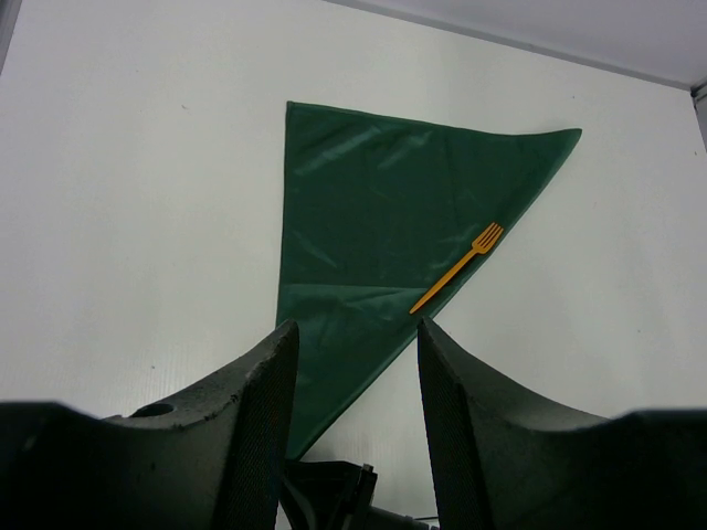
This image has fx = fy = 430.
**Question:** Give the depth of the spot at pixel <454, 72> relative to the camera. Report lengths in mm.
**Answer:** 677 millimetres

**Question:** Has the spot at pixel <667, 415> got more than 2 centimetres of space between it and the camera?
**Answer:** yes

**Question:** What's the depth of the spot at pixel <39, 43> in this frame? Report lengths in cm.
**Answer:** 50.7 centimetres

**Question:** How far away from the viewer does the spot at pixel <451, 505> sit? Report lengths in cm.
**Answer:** 9.0 centimetres

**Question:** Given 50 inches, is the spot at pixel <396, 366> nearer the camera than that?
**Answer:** yes

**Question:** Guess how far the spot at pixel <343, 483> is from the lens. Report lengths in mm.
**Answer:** 400 millimetres

